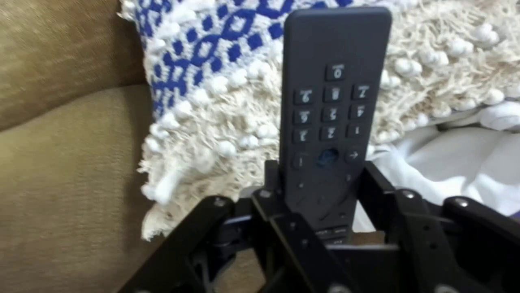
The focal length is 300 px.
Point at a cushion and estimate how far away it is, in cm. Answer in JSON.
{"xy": [212, 40], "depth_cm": 30.6}
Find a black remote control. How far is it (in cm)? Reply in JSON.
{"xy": [334, 37], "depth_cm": 11.7}
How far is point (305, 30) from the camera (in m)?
0.114
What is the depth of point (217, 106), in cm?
26.3
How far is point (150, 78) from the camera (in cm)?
37.9
